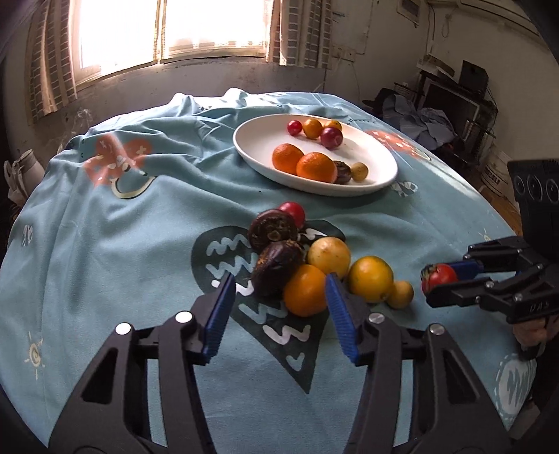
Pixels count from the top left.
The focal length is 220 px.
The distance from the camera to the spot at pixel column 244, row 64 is 870 mm.
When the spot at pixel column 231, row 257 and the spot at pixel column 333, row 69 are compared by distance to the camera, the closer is the spot at pixel column 231, row 257.
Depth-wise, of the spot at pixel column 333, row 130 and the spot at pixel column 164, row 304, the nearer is the spot at pixel column 164, row 304.
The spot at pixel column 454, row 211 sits 258 mm from the camera.
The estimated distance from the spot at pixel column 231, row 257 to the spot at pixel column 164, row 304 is 73 mm.
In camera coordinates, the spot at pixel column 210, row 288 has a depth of 163 mm.
